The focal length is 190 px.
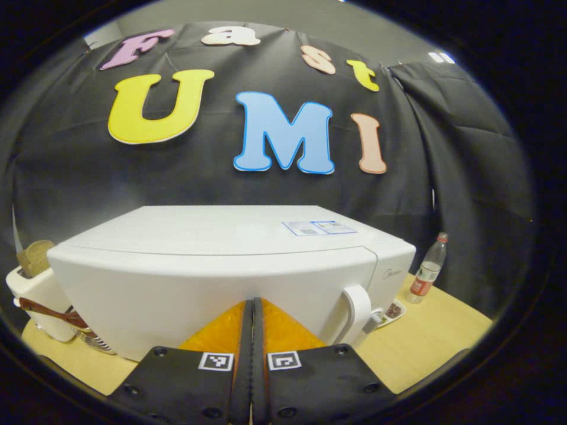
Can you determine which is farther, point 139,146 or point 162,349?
point 139,146

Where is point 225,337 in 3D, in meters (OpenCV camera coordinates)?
(-0.030, 0.082, 0.082)

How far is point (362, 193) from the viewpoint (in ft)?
2.321

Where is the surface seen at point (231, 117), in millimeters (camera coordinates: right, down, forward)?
(-146, -334, 498)

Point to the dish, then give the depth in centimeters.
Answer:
[394, 311], 37.0 centimeters

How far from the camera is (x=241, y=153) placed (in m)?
0.522

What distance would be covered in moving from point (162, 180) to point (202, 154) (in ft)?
0.474

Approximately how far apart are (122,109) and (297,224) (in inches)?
25.01

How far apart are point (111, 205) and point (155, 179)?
0.549 ft

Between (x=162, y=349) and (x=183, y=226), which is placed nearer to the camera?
(x=162, y=349)

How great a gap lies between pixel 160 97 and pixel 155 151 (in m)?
0.225

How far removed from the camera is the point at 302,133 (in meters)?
0.582

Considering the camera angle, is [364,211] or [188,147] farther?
[364,211]

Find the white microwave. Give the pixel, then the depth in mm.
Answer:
(227,260), 141 mm

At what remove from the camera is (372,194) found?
72.7cm

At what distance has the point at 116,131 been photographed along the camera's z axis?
339 mm

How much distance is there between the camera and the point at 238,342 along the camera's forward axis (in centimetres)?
7.9

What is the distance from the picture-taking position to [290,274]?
139mm

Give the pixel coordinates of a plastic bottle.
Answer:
[428, 268]

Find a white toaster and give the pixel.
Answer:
(41, 295)

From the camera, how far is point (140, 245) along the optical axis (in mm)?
141
